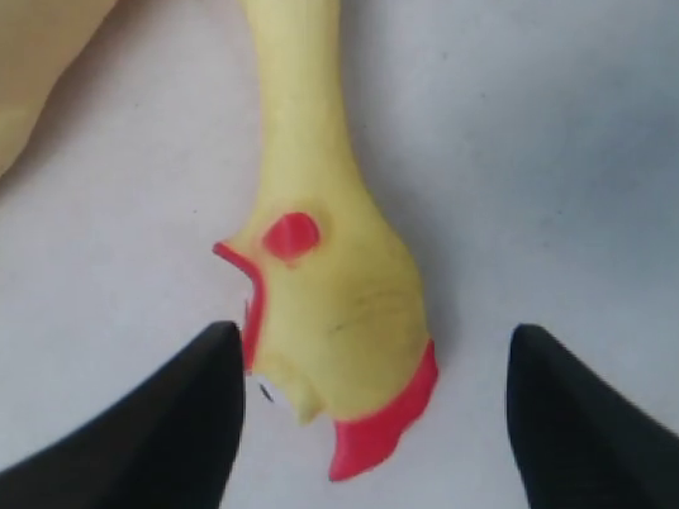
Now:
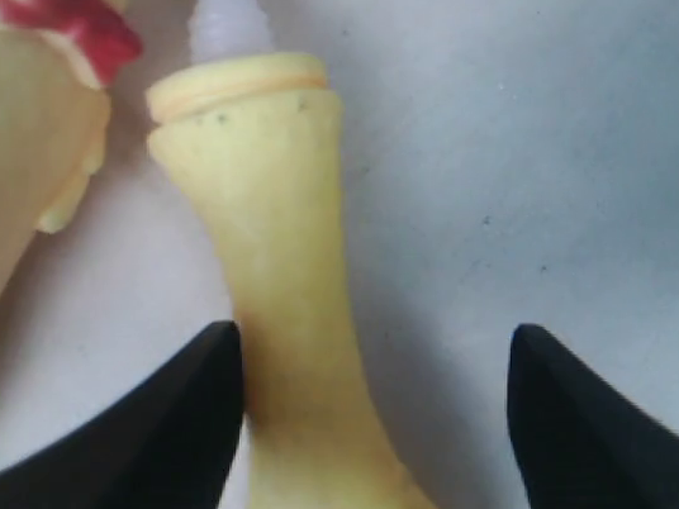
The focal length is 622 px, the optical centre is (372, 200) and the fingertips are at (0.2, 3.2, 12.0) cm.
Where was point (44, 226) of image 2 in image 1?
out of view
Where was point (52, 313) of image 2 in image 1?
[116, 80]
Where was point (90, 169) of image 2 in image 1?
out of view
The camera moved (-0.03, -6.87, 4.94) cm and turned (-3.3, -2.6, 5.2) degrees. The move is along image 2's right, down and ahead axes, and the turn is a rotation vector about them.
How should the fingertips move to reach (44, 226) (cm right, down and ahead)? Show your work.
In image 1: out of view, so can't triangulate
Depth ≈ 12.1 cm
Right of the camera = (x - centre x) × depth / focal length = (44 - 372) × 12.1 / 622 = -6.4 cm
Down from the camera = (y - centre y) × depth / focal length = (226 - 200) × 12.1 / 622 = 0.5 cm
Offset = (right, down, depth) - fingertips = (-6.4, 0.5, 12.1) - (0.2, 3.2, 12.0) = (-6.6, -2.7, 0.1) cm
Between the fingers? no
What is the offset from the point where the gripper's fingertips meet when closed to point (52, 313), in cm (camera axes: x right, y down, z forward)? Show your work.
In image 1: (116, 80)
Lens distortion: small
Without the rotation = (116, 80) rotated by (3.3, 2.6, -5.2) degrees = (134, 67)
Shift in y = 67 - 313 = -246 px
Pixels from centre = 67 - 200 = -133 px
Depth = (focal length × move down - pixels from centre × move ahead) / shift = (622 × (-6.87) - (-133) × 4.94) / (-246) = (-4273.14 - (-657.02)) / (-246) = -3616.12 / (-246) = 14.7 cm
Right of the camera = (x - centre x) × depth / focal length = (52 - 372) × 14.7 / 622 = -7.6 cm
Down from the camera = (y - centre y) × depth / focal length = (313 - 200) × 14.7 / 622 = 2.7 cm
Offset = (right, down, depth) - fingertips = (-7.6, 2.7, 14.7) - (0.2, 3.2, 12.0) = (-7.8, -0.5, 2.7) cm
Between the fingers? no
